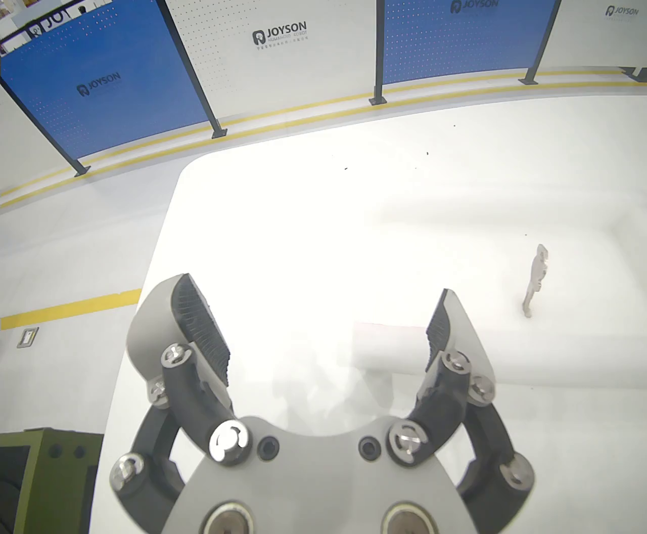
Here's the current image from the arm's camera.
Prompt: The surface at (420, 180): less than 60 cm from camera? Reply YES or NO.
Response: YES.

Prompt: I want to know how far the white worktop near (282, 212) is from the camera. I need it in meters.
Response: It's roughly 0.278 m from the lens.

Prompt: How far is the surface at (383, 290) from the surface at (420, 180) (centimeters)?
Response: Around 16.8 cm.

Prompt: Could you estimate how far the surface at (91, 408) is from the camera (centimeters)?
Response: Somewhere near 94.6 cm.

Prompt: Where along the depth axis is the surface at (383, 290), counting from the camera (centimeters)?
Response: I'd estimate 19.8 cm.

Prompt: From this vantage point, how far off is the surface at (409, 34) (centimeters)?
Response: It's about 171.5 cm away.

